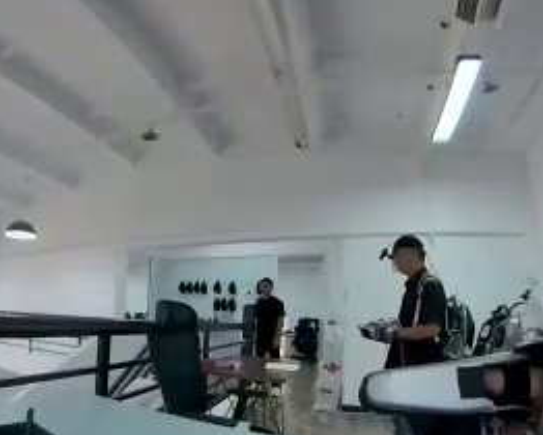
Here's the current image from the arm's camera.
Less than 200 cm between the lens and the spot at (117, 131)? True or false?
False.
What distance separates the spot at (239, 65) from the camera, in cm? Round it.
About 367 cm from the camera.
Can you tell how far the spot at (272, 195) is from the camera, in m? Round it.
4.97 m or so.
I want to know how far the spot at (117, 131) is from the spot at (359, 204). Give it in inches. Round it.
145 in or so.
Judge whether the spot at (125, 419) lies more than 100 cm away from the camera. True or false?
False.
